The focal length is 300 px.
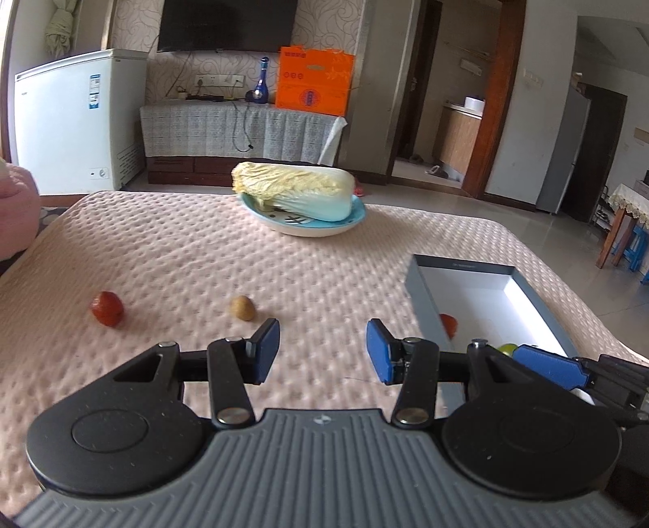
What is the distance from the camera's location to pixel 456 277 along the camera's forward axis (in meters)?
0.374

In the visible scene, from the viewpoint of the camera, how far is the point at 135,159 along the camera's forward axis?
1.638 metres

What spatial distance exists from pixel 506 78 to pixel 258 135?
2.089 m

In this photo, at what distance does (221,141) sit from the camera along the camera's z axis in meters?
1.578

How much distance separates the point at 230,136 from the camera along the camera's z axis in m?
1.565

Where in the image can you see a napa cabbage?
[293,188]

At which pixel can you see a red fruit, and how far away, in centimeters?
(106,308), 22.5 centimeters

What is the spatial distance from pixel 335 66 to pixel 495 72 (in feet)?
5.494

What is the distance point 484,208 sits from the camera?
2.356 meters

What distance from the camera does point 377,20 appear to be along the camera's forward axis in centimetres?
160.2

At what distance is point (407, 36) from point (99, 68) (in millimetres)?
1954

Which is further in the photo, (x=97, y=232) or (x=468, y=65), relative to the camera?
(x=468, y=65)

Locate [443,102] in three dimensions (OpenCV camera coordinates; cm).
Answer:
(142.5, -180.1, 307.0)

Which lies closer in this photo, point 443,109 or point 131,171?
point 131,171

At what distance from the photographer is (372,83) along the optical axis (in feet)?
6.055

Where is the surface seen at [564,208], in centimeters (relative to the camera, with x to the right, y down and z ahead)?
(311.7, -59.6, 296.8)

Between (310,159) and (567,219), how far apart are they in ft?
10.751

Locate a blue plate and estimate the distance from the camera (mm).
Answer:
(308,229), 404 mm

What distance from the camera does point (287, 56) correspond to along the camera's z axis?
1.365 m

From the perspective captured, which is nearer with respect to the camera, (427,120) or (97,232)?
(97,232)

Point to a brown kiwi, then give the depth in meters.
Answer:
(243, 308), 0.276 meters
